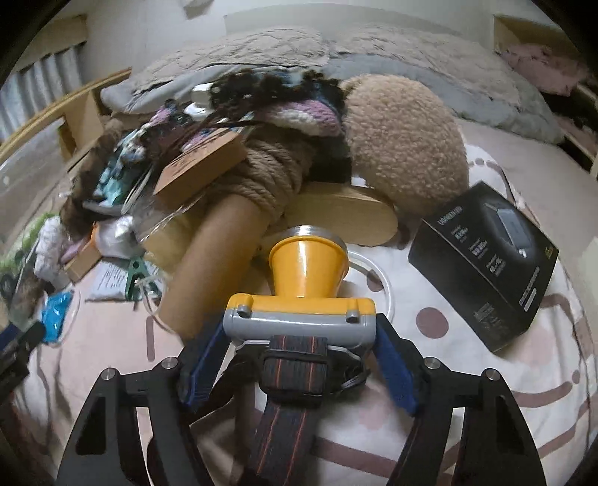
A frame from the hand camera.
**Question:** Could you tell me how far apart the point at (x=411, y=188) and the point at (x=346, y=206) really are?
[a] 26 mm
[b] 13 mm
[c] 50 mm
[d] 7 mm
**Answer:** c

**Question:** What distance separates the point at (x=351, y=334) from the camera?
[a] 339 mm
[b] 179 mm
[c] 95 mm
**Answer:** c

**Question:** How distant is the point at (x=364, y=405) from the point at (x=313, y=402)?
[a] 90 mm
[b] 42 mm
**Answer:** b

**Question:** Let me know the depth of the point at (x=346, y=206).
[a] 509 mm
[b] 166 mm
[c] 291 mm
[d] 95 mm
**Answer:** b

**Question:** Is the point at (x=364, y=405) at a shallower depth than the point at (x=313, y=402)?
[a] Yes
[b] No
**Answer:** b

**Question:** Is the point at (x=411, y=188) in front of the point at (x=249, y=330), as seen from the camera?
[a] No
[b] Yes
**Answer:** a

